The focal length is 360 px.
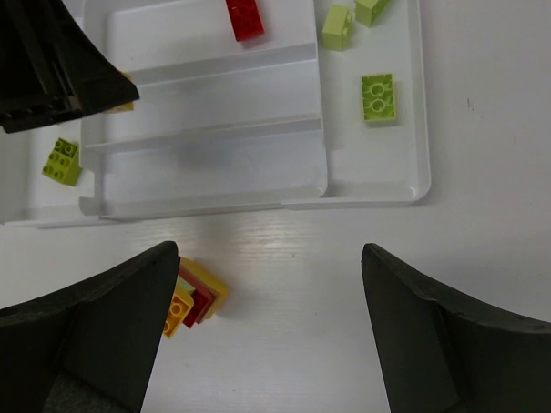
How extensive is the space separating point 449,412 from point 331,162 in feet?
1.015

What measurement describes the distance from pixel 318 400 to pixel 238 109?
0.311 metres

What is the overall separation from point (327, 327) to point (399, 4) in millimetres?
346

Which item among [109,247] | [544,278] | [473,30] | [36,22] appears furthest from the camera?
[109,247]

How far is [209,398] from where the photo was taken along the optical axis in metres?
0.366

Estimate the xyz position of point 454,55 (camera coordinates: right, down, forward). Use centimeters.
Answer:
(18.2, -15.4, 35.7)

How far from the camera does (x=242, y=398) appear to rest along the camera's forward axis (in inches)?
14.16

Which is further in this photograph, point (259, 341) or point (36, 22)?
point (259, 341)

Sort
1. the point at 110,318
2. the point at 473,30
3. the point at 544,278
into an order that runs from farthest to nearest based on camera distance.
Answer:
1. the point at 473,30
2. the point at 544,278
3. the point at 110,318

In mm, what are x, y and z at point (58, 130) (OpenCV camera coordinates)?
(-265, -93, 438)

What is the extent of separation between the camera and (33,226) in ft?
1.392

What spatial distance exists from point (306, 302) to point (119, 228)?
0.225m

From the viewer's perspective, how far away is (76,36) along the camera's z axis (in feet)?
0.844

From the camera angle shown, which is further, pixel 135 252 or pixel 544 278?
pixel 135 252

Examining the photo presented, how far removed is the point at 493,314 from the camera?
0.077 m

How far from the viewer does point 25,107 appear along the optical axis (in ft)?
0.764

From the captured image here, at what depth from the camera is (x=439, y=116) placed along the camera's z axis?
13.88 inches

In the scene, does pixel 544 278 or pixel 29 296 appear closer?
pixel 544 278

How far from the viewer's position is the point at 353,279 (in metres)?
0.352

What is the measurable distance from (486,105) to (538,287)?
180 mm

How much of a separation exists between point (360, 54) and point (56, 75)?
28.4 centimetres

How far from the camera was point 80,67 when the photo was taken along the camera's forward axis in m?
0.262

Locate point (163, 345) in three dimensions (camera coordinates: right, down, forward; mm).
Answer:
(-120, 148, 383)
